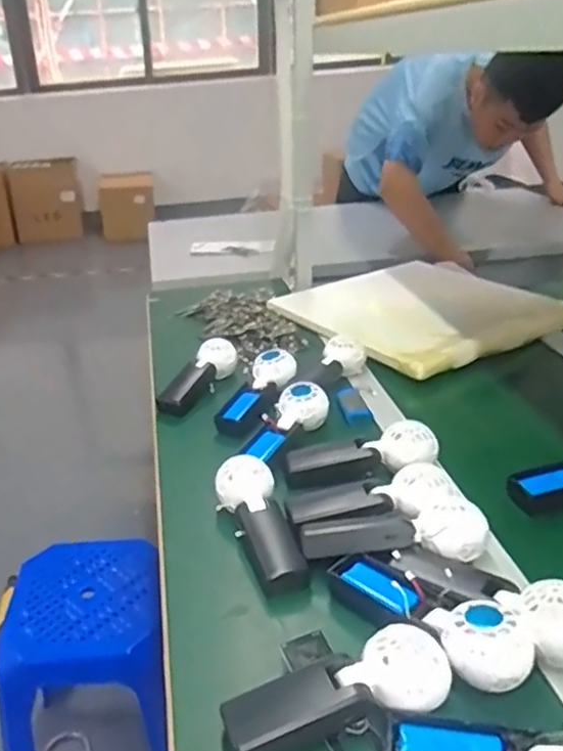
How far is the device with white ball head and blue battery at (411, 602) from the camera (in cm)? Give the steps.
Opposite edges: (343, 558), (530, 675)
Physical size ≈ 18.8 cm
Apparent size = sqrt((530 - 343)^2 + (675 - 558)^2) = 221 px
Focal length ≈ 650 px
Distance = focal length * physical size / apparent size = 650 * 18.8 / 221 = 55.3 cm
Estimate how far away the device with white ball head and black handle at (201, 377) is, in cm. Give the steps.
Opposite edges: (229, 340), (165, 415)
Physical size ≈ 14.8 cm
Apparent size = sqrt((229 - 165)^2 + (415 - 340)^2) = 99 px
Distance = focal length * physical size / apparent size = 650 * 14.8 / 99 = 97.2 cm
